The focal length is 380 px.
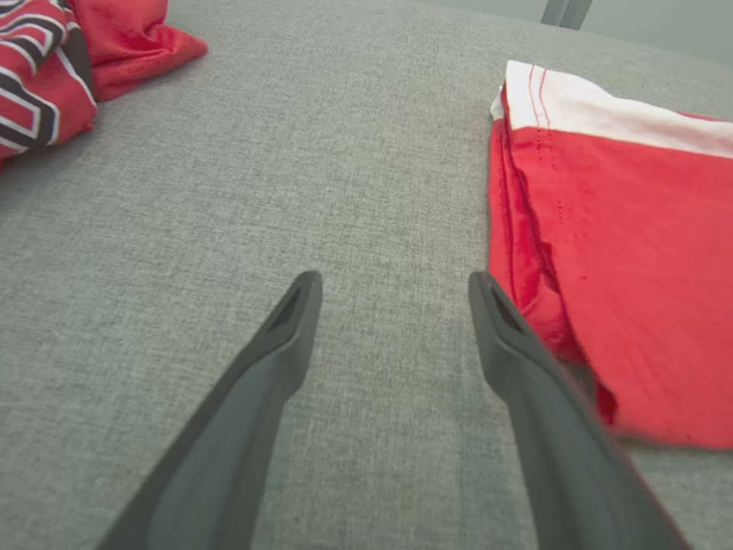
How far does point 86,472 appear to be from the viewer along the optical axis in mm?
96

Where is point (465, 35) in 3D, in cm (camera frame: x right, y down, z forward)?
(6.7, -16.2, 24.0)

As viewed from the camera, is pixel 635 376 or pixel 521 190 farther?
pixel 521 190

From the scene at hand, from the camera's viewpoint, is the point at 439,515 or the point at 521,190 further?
the point at 521,190

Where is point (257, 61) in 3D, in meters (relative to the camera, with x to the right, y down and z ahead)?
(-0.059, -0.117, 0.200)

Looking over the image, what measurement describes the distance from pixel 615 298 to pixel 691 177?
85 millimetres

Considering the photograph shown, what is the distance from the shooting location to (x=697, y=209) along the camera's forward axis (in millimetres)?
144

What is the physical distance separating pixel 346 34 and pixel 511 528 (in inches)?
10.10

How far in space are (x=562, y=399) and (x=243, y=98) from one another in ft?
0.597

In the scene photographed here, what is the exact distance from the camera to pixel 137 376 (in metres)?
0.108

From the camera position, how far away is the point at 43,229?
0.132 m

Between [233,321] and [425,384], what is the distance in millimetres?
61

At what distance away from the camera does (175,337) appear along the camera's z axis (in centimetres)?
11.4

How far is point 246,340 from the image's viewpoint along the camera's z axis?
114 mm

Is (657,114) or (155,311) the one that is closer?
(155,311)

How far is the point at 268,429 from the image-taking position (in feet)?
0.240

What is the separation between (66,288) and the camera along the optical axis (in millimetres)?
120
